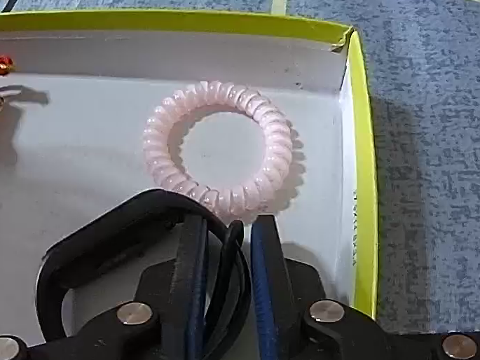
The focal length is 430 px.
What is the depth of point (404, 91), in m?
0.16
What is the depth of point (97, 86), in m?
0.17
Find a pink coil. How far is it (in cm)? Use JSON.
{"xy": [234, 202], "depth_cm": 13.5}
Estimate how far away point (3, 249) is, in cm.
13.3
